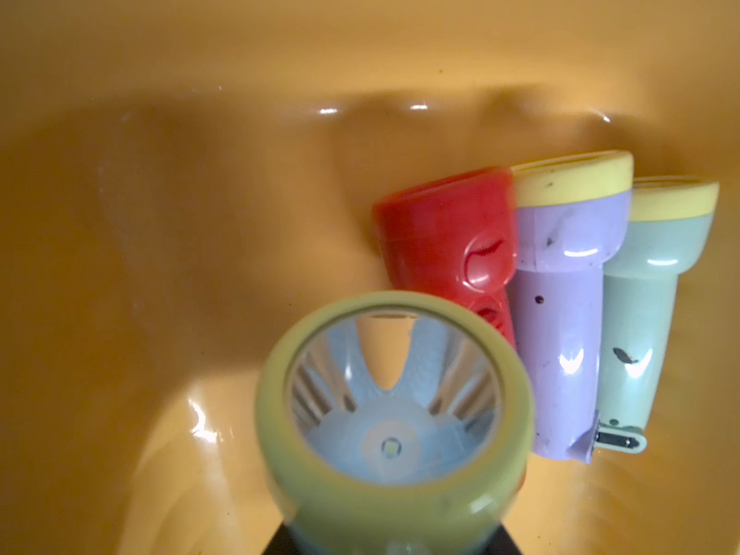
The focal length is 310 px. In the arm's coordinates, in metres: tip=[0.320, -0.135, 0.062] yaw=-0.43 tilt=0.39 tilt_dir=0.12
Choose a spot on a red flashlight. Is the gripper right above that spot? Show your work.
Red flashlight: pixel (447, 224)
Spot straight below the gripper: (355, 391)
Gap right in the image ~ 0.018 m
Gap up in the image ~ 0.069 m
Image right, in the arm's axes = (cos(yaw), sin(yaw)) = (cos(-0.43), sin(-0.43)) = (0.909, -0.417)
Image up, in the arm's axes = (-sin(yaw), cos(yaw)) = (0.417, 0.909)
Move = gap right * image right + gap up * image up = 0.018 * (0.909, -0.417) + 0.069 * (0.417, 0.909) = (0.045, 0.055) m
Target = tip + move = (0.320, -0.135) + (0.045, 0.055) = (0.365, -0.080) m
Distance to move = sqrt(0.045**2 + 0.055**2) = 0.071 m
Lined up (within 0.02 m)? 0.071 >= 0.02, so no
